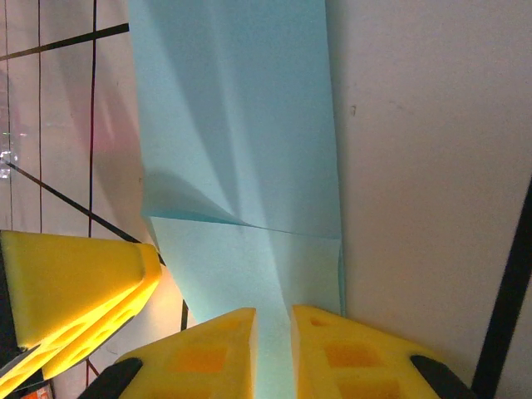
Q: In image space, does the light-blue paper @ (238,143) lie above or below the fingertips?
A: In the image, the light-blue paper @ (238,143) is above the fingertips.
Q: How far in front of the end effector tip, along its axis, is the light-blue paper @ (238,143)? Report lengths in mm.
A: 37 mm along the approach axis.
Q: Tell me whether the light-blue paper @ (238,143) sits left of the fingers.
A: yes
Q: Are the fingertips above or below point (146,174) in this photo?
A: The fingertips appear below point (146,174) in the photo.
